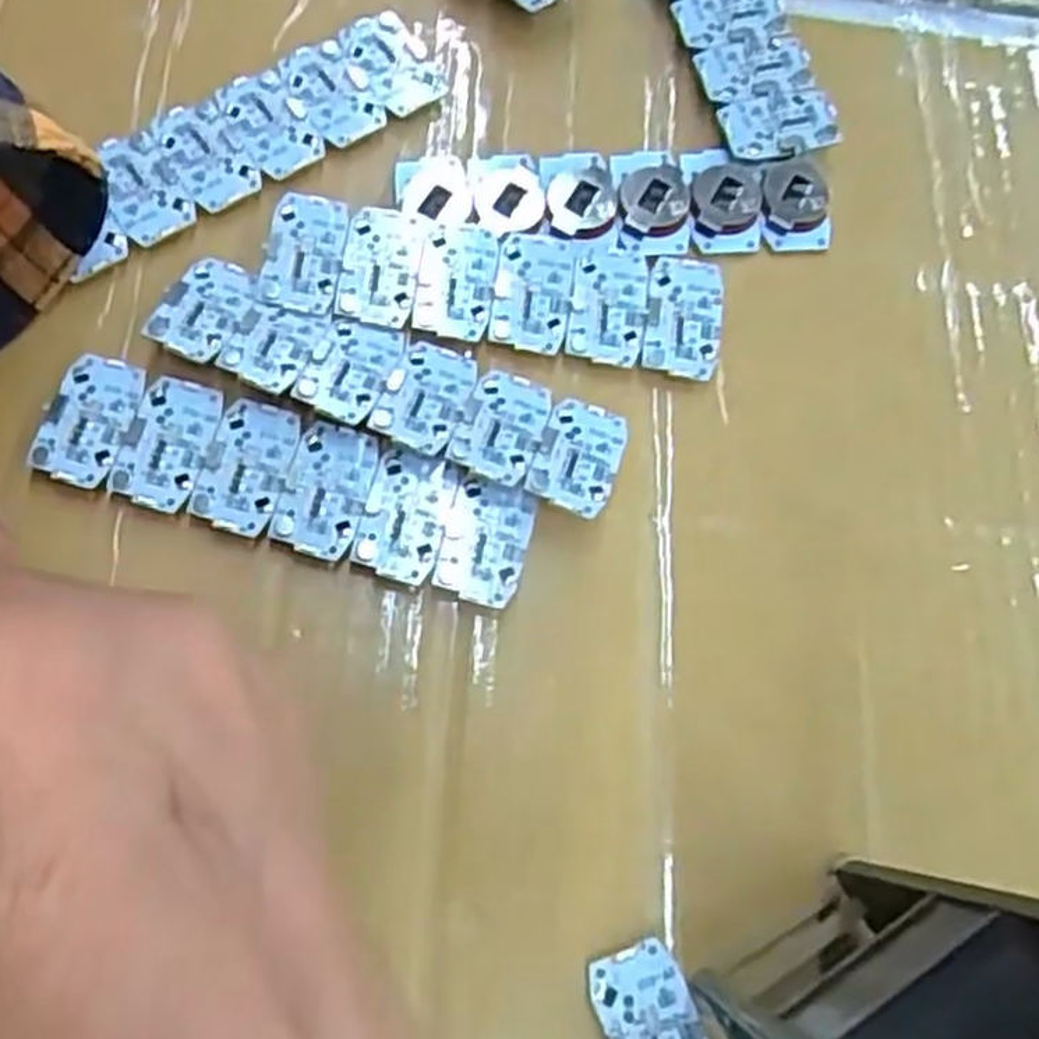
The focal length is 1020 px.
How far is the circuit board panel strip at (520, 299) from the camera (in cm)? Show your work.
Edges: (267, 249), (721, 326)
Physical span: about 10.8 cm
Span in pixels = sqrt((721 - 267)^2 + (326 - 249)^2) = 460 px
Distance from the camera = focal length * physical span / span in pixels = 1020 * 10.8 / 460 = 23.9 cm
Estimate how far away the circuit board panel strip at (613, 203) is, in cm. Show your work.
Edges: (396, 203), (829, 203)
Physical span: about 10.7 cm
Span in pixels = 829 - 396 = 433 px
Distance from the camera = focal length * physical span / span in pixels = 1020 * 10.7 / 433 = 25.2 cm
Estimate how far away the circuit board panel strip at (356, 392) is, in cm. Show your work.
Edges: (164, 296), (619, 473)
Physical span: about 10.9 cm
Span in pixels = sqrt((619 - 164)^2 + (473 - 296)^2) = 488 px
Distance from the camera = focal length * physical span / span in pixels = 1020 * 10.9 / 488 = 22.8 cm
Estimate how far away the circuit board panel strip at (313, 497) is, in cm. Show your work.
Edges: (47, 405), (528, 549)
Physical span: about 10.9 cm
Span in pixels = sqrt((528 - 47)^2 + (549 - 405)^2) = 502 px
Distance from the camera = focal length * physical span / span in pixels = 1020 * 10.9 / 502 = 22.1 cm
